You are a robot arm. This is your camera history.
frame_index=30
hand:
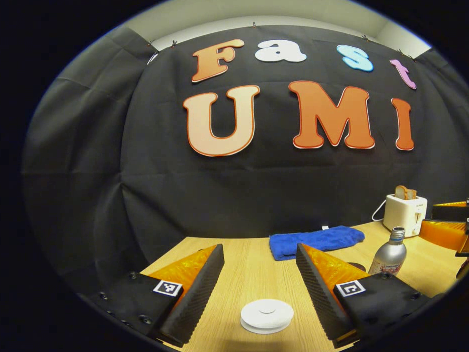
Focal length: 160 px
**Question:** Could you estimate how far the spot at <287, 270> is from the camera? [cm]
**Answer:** 36.8 cm.

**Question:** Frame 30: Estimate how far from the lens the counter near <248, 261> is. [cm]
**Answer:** 45.2 cm.

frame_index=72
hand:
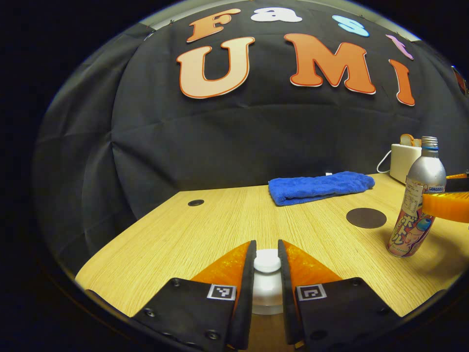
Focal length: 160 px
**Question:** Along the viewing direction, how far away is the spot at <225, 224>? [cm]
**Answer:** 35.0 cm.

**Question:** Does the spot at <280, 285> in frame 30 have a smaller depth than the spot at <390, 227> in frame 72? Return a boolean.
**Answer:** False

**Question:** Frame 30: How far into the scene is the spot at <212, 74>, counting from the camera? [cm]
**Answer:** 58.3 cm.

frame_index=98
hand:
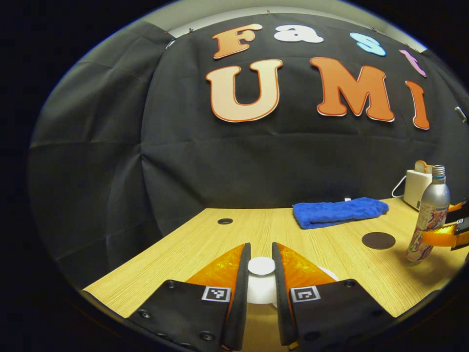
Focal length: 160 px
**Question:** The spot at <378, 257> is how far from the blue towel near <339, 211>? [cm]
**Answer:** 24.5 cm.

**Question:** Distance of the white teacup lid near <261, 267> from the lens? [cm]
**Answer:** 9.4 cm.

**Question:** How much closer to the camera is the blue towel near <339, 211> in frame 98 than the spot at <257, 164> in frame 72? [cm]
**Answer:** 15.8 cm.

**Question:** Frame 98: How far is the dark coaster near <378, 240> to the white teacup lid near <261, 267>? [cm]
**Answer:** 37.5 cm.

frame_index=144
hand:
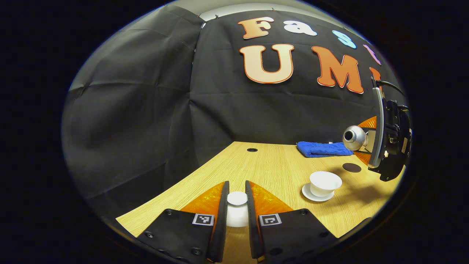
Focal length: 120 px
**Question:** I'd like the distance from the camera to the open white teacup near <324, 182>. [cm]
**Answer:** 17.6 cm.

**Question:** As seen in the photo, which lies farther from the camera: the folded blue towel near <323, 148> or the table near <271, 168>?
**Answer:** The folded blue towel.

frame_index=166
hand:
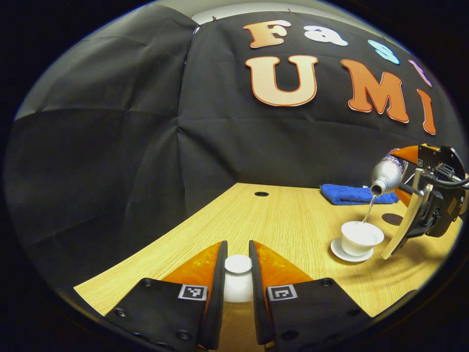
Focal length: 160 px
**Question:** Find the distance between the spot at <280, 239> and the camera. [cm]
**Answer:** 28.2 cm.

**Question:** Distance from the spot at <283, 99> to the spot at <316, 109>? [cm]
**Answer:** 14.8 cm.

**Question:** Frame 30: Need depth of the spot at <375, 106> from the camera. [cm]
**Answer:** 44.2 cm.

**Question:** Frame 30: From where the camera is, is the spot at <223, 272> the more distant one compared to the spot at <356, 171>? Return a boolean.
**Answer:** False

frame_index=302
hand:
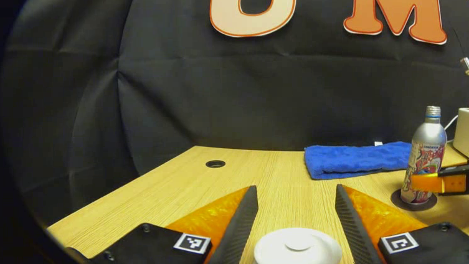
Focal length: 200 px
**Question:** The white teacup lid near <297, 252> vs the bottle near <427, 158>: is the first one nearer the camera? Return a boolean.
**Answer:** True

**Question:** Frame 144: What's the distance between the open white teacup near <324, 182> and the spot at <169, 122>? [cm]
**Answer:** 67.8 cm.

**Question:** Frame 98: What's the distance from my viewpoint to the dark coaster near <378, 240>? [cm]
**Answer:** 22.9 cm.

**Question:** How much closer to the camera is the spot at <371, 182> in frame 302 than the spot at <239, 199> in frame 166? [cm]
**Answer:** 19.4 cm.

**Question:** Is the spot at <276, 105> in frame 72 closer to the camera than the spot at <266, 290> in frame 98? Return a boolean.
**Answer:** False

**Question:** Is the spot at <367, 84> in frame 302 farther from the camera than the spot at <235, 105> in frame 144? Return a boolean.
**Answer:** False

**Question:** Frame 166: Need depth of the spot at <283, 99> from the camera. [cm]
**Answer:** 56.7 cm.

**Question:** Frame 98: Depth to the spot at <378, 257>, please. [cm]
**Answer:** 17.6 cm.

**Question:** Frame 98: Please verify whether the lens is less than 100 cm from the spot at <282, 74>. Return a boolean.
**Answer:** True

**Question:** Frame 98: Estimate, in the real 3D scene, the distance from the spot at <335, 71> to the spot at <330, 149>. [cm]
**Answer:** 37.9 cm.

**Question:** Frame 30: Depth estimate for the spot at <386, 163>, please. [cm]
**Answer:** 45.6 cm.

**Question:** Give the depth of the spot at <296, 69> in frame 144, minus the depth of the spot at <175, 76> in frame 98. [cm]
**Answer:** -7.6 cm.

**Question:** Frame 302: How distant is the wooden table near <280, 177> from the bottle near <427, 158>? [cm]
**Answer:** 32.1 cm.

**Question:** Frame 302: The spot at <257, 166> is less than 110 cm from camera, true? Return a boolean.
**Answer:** True

